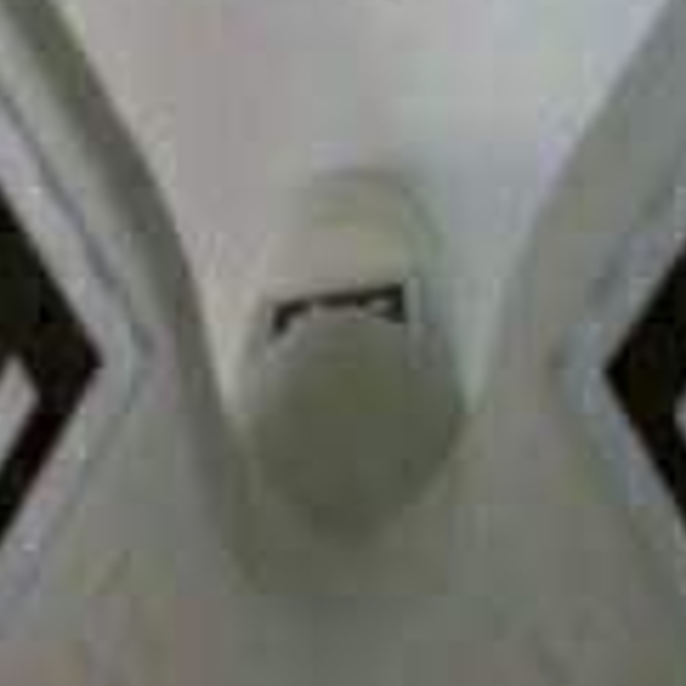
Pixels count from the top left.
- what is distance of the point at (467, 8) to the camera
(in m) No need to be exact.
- 0.17 meters
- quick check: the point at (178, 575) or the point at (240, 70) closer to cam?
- the point at (178, 575)
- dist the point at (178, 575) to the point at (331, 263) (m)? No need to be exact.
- 0.09 meters
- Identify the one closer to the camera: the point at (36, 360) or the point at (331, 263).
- the point at (36, 360)
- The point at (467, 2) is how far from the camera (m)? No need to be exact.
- 0.17 meters
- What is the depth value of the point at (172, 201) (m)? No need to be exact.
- 0.17 meters
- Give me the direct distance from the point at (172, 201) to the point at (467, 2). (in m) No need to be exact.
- 0.06 meters
